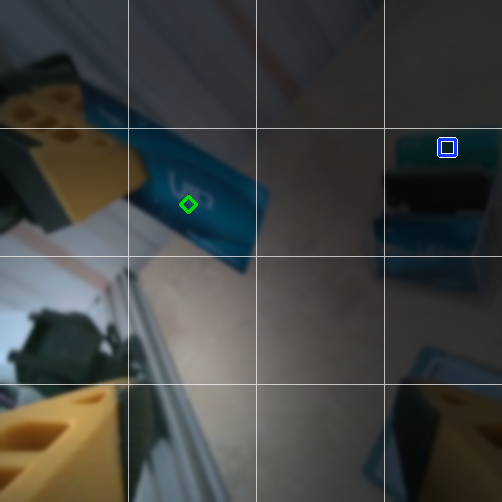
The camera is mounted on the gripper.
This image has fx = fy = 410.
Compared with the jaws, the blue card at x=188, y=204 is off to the left.
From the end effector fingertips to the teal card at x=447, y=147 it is 31 cm.
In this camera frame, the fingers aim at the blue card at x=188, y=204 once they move up.
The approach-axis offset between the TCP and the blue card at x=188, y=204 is 9 cm.
